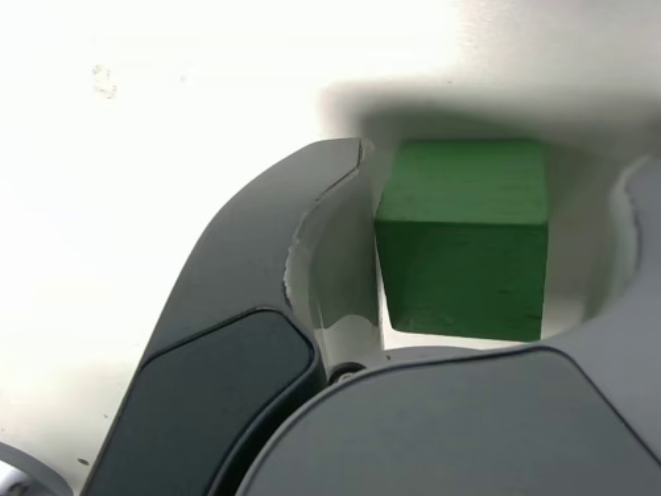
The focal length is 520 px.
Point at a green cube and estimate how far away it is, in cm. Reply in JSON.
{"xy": [459, 223], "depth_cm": 11.6}
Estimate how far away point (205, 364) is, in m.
0.068
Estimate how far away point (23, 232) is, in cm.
22.4
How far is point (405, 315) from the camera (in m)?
0.133
